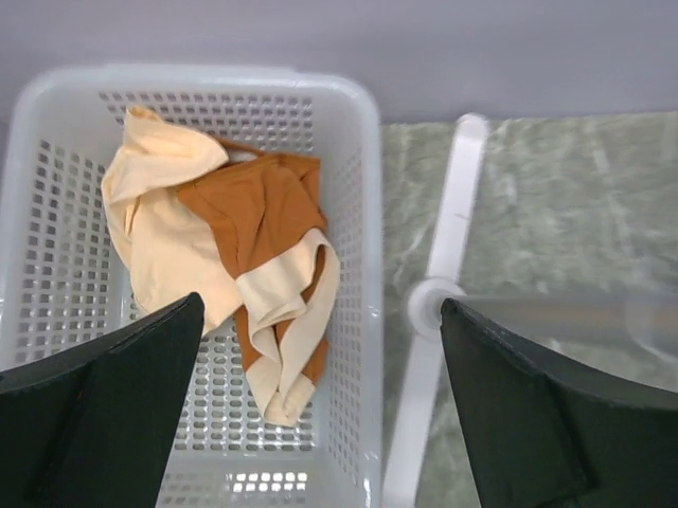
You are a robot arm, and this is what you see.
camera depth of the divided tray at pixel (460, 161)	Divided tray not found.
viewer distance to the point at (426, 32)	11.2 inches.
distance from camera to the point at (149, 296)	12.7 inches.
